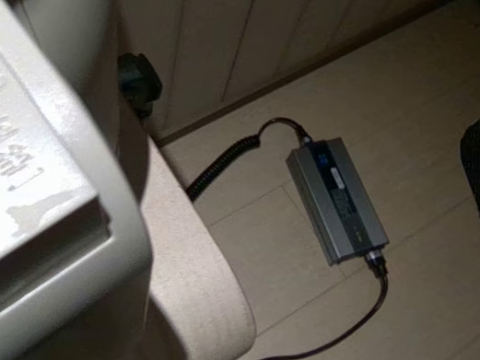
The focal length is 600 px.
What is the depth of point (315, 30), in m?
1.090
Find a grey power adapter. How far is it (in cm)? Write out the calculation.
Location: (336, 201)
Edges: (311, 141), (360, 256)
Size in the image = √((360 - 311)² + (256 - 141)²) = 125 px
True size ≈ 23.0 cm
Distance from the camera = focal length · true size / size in the image = 600 · 23.0 / 125 = 110.4 cm
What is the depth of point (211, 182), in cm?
112.4
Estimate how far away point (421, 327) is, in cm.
103.5
